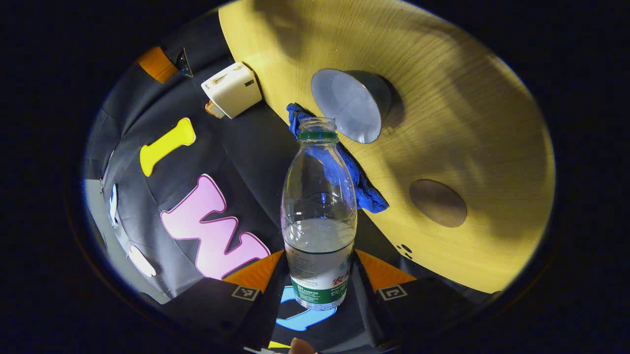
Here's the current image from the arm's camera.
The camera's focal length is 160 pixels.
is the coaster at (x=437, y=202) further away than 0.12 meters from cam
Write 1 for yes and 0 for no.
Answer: 1
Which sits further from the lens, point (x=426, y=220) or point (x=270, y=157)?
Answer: point (x=270, y=157)
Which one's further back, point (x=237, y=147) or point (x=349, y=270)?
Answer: point (x=237, y=147)
